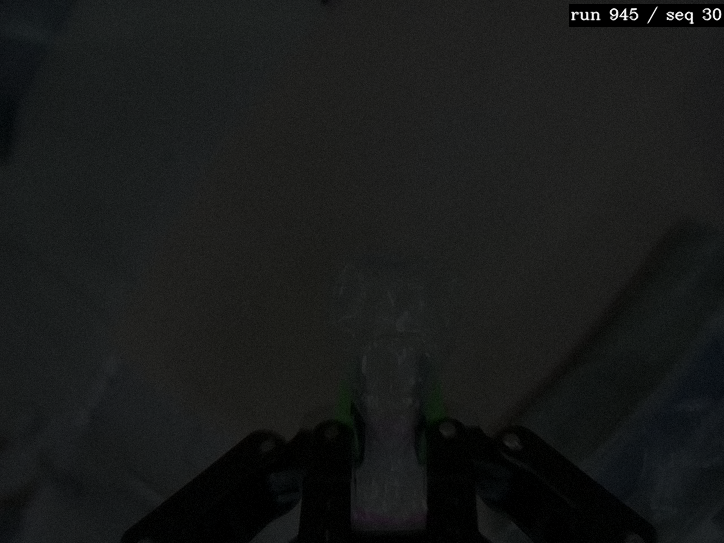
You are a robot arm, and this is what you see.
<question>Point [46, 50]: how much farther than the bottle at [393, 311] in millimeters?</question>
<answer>848mm</answer>
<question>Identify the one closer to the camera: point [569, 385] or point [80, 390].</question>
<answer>point [569, 385]</answer>
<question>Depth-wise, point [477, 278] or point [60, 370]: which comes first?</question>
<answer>point [477, 278]</answer>
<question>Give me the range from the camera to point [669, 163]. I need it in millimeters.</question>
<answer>233mm</answer>
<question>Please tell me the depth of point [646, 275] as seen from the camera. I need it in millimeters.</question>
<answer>248mm</answer>
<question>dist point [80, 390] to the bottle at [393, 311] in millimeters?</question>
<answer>1749mm</answer>
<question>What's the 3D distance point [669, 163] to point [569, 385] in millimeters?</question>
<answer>178mm</answer>
